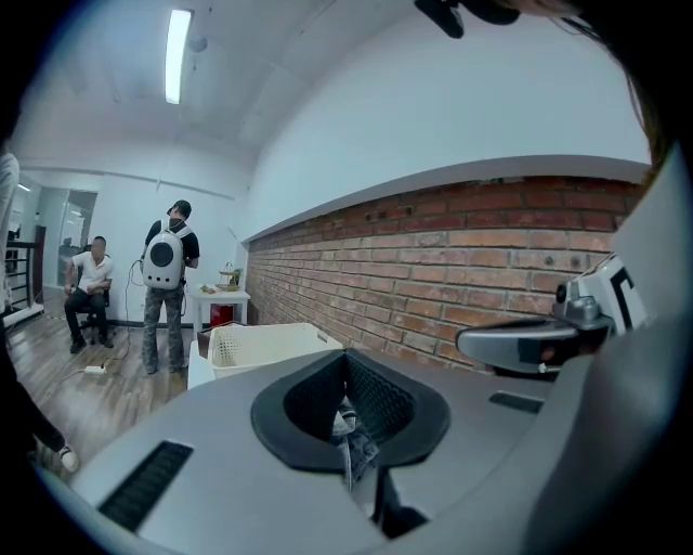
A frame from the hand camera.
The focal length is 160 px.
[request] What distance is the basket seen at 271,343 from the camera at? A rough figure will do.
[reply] The basket seen at 271,343 sits about 550 mm away.
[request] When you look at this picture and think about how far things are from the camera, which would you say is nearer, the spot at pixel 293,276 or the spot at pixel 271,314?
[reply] Closer: the spot at pixel 293,276
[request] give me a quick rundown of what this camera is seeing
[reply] A fisheye view of a room with a wood-look floor, where one person sits on a chair and another stands at a small table, with grey robot or gripper parts up close.
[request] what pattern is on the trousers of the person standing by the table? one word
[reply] Camouflage
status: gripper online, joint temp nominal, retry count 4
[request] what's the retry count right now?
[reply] The retry count is 4.
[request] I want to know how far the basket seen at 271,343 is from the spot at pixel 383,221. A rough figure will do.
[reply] It's about 655 mm.
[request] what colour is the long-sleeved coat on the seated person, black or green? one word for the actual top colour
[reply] White
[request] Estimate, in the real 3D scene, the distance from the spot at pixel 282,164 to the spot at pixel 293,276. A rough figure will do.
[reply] About 1054 mm.
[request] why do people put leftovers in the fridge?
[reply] The cold slows down bacteria, so the food stays safe to eat for longer.
